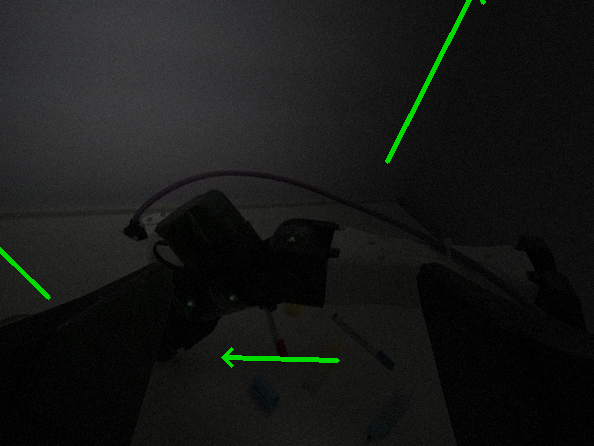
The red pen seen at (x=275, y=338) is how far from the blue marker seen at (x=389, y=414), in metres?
0.185 m
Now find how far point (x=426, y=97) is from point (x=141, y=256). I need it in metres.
0.741 m
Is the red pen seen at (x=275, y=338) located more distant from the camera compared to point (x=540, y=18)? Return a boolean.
False
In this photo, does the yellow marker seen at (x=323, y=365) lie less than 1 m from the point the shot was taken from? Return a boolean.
True
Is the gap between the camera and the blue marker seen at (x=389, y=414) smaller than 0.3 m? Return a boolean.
False
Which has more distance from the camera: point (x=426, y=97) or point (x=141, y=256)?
Point (x=426, y=97)
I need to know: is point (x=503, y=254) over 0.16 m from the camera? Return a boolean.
True
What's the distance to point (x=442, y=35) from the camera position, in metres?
0.907 m
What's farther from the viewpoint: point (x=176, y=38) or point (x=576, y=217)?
Point (x=576, y=217)
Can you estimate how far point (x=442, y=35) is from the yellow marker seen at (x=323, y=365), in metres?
0.750 m
